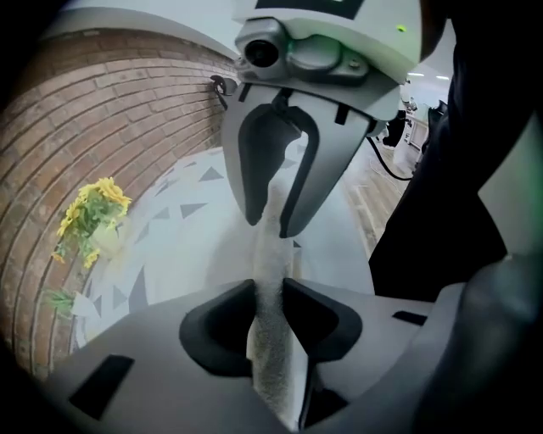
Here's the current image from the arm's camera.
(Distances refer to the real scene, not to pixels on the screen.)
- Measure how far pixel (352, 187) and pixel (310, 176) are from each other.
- They're about 1573 mm apart.
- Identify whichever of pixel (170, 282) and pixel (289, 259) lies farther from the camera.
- Pixel (170, 282).
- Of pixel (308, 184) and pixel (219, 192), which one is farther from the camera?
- Pixel (219, 192), by depth.
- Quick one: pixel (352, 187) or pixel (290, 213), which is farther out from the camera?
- Pixel (352, 187), it's more distant.
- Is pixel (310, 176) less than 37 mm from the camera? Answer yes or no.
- no
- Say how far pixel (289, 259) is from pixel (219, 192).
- Roughly 203 mm in a straight line.
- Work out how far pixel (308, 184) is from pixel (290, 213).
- 23 mm or so.
